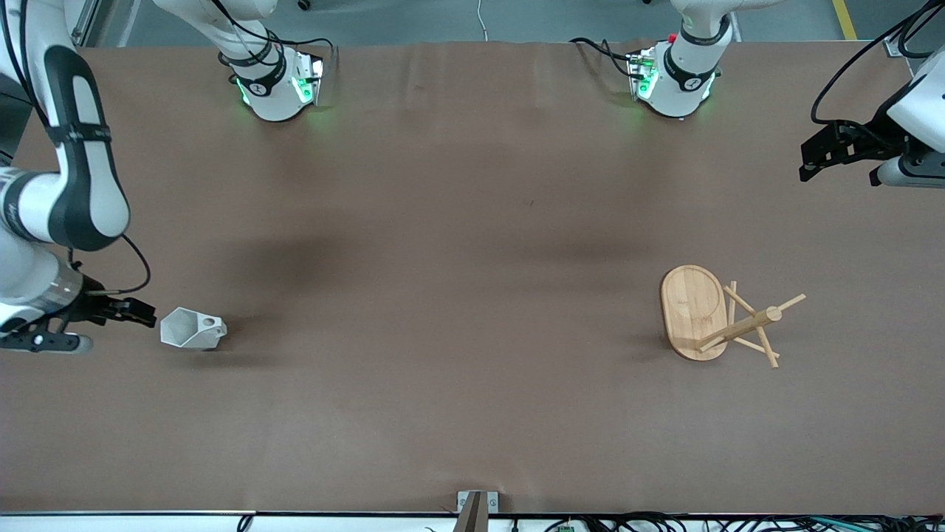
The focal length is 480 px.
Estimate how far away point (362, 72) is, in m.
1.352
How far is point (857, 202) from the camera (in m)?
1.185
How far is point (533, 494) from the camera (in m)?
0.964
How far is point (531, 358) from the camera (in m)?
1.065
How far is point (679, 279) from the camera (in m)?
1.115
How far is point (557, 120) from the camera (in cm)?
128.3
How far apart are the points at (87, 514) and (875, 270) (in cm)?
179.2
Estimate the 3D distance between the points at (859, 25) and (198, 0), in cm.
299.1
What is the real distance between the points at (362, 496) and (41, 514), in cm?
65.1
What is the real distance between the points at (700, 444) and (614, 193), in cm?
60.0
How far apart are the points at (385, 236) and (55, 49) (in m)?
0.680
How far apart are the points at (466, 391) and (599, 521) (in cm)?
36.3
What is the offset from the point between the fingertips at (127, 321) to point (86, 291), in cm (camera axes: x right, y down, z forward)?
3.8, -6.3, -14.2
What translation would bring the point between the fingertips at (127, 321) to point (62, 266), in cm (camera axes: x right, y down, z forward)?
4.5, -10.2, -19.5
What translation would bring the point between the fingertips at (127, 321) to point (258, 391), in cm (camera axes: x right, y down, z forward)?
17.5, 17.1, 15.4
